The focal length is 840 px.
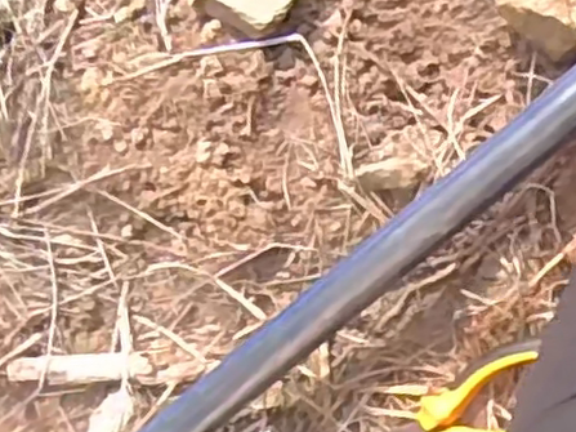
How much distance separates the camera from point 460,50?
48.5cm

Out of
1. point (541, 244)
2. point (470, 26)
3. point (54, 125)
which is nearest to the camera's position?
point (541, 244)

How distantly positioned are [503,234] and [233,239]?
0.154 meters

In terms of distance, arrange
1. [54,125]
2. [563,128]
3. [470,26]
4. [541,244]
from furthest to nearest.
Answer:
1. [54,125]
2. [470,26]
3. [541,244]
4. [563,128]

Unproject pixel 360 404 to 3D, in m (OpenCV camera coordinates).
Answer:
(0.042, 0.109, 0.487)

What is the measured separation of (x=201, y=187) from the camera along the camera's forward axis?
49.7 centimetres

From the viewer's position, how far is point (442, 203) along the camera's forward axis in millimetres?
411

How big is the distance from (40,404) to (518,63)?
35.6 cm

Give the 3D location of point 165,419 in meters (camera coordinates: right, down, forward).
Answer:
(-0.065, 0.108, 0.455)

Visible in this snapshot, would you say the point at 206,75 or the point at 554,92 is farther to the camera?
the point at 206,75

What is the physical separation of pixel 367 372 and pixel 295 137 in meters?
0.144

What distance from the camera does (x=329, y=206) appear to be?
1.609 ft

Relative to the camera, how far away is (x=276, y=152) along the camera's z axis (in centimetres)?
49.2

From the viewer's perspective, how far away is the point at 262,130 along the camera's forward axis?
1.609ft

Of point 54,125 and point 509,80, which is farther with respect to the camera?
point 54,125

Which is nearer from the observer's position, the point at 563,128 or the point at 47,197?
the point at 563,128

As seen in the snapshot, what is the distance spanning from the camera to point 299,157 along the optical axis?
0.491 meters

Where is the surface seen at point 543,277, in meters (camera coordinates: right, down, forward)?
(0.134, 0.033, 0.436)

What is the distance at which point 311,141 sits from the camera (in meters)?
0.490

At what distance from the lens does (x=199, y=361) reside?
1.684ft

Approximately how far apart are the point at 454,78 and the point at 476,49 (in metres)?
0.021

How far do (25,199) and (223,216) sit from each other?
15.2 centimetres

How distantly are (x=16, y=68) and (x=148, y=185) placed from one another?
0.509ft
